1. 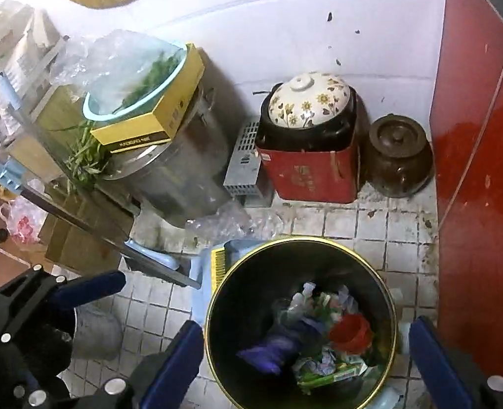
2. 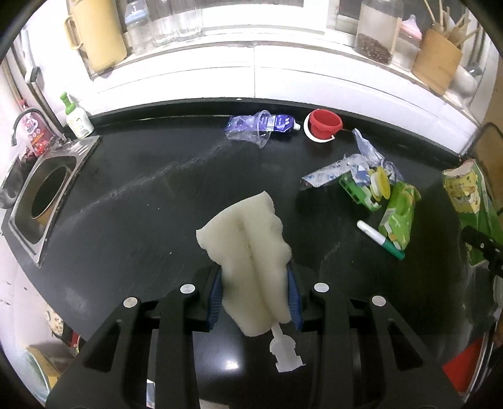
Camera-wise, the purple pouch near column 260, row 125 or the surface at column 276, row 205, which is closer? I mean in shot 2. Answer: the surface at column 276, row 205
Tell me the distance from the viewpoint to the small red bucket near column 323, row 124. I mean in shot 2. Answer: 31.5 centimetres
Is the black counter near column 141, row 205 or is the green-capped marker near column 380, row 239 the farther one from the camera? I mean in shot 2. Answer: the black counter
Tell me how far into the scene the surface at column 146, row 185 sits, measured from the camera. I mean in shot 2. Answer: 31.0 centimetres
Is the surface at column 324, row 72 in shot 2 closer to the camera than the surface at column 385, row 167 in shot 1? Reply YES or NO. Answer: YES
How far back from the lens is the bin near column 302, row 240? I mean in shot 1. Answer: 39.0 centimetres
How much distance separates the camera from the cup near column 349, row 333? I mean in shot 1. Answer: 41.7 centimetres
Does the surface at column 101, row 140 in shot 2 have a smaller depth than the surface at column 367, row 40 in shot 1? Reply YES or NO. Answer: YES
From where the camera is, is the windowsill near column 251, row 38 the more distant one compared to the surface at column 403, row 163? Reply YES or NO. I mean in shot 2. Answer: NO
